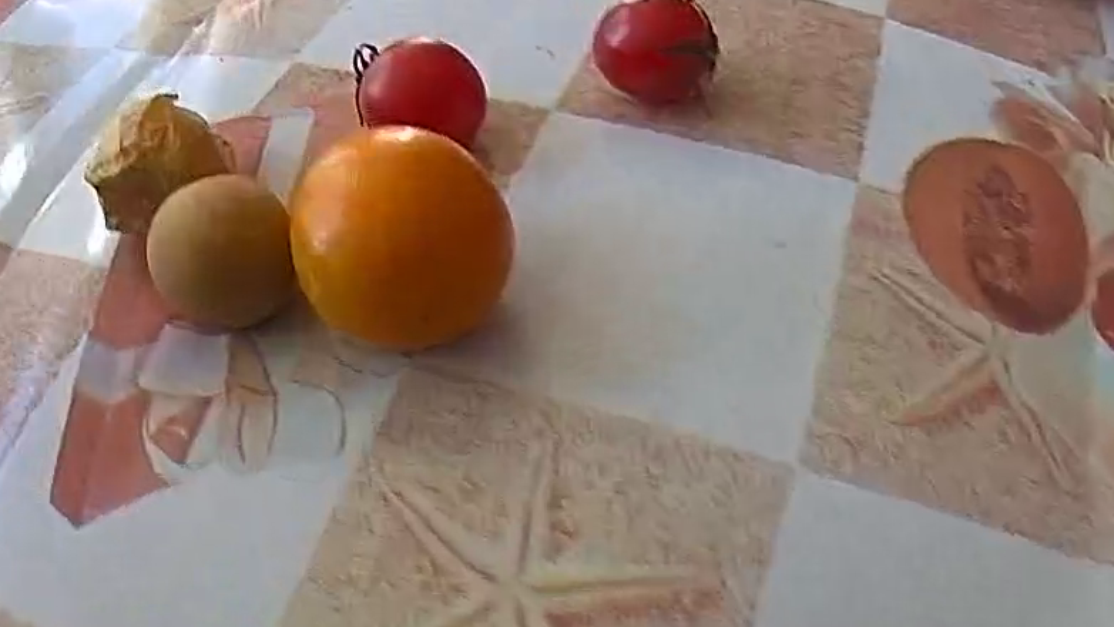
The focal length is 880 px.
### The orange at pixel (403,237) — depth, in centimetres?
Roughly 11.9 centimetres.

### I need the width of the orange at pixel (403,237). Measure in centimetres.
Roughly 3.3 centimetres.

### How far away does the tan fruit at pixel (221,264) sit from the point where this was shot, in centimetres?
Roughly 12.8 centimetres.

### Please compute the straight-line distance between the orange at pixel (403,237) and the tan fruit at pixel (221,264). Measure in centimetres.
Roughly 3.3 centimetres.

